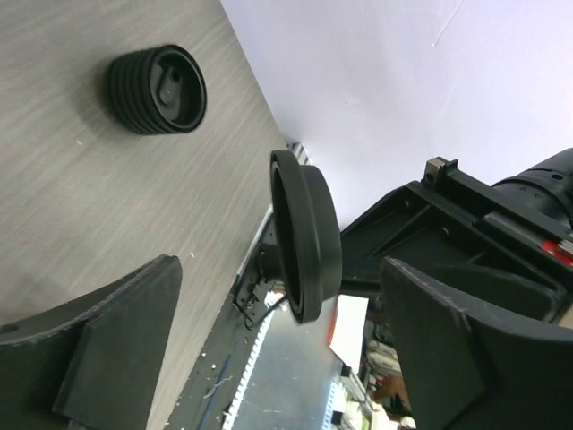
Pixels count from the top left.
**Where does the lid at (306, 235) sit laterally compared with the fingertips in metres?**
I'd say 0.011 m to the right.

